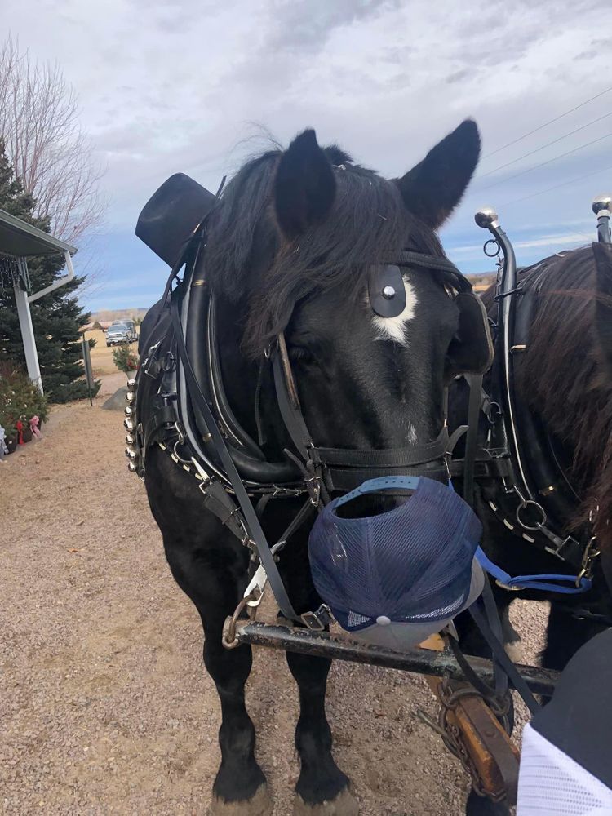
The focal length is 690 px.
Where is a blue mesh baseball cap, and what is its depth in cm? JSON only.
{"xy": [398, 561], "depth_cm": 74.8}
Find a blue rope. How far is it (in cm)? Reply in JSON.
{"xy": [534, 578], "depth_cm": 102.6}
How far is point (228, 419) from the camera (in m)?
1.04
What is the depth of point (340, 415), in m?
0.84
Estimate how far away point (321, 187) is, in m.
0.89
